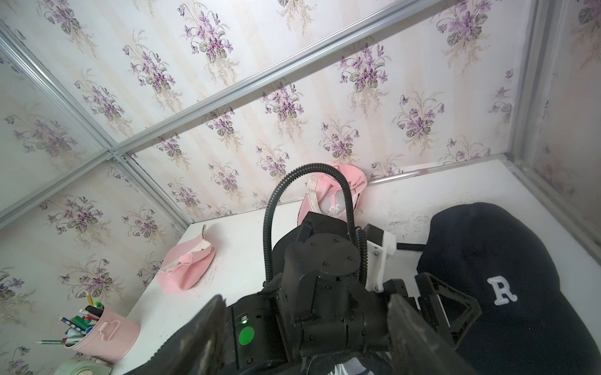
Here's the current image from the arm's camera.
If you stretched a string from the point at (x=334, y=80) straight to the point at (x=332, y=221), how long would it be, in cm? Going straight from the point at (x=334, y=80) to the point at (x=332, y=221) covers 34.3cm.
Determine whether the point at (x=426, y=317) is located at a distance greater than 10cm from the camera. Yes
is the point at (x=334, y=80) further away than 100cm from cam No
